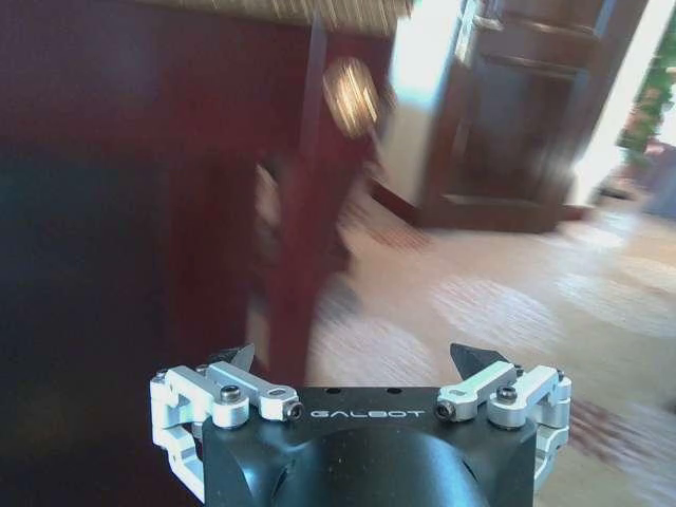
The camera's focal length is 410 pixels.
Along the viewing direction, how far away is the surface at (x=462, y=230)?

About 206.3 cm.

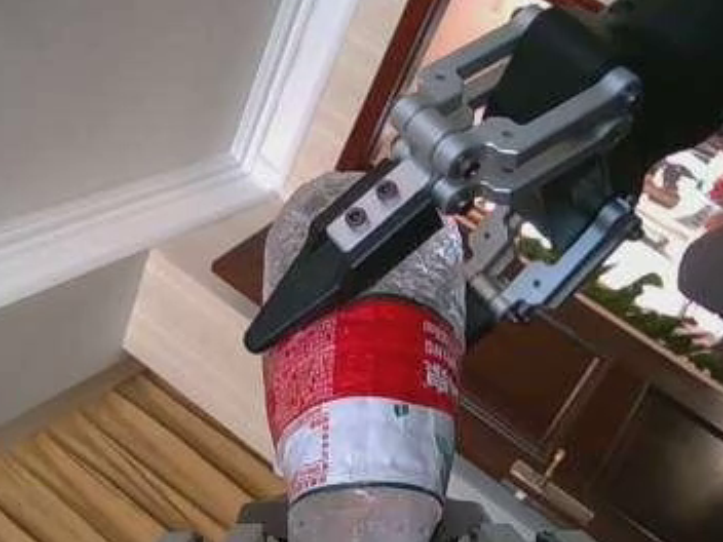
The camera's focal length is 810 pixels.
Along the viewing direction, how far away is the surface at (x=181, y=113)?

About 269.1 cm.

